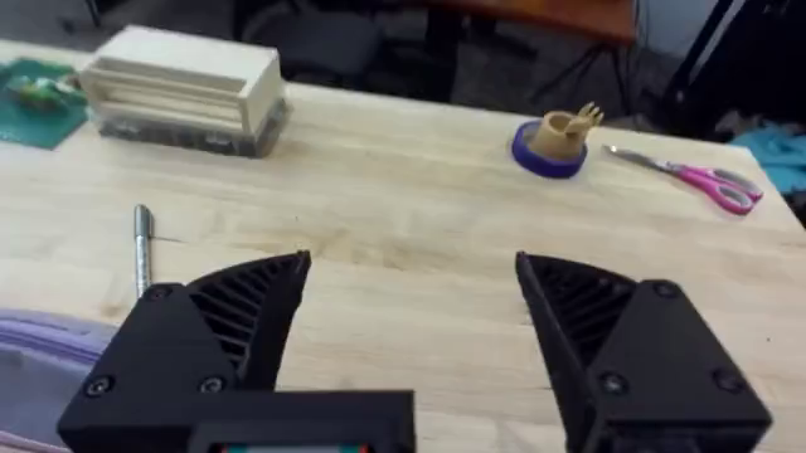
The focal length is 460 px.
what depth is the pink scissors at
59.7 cm
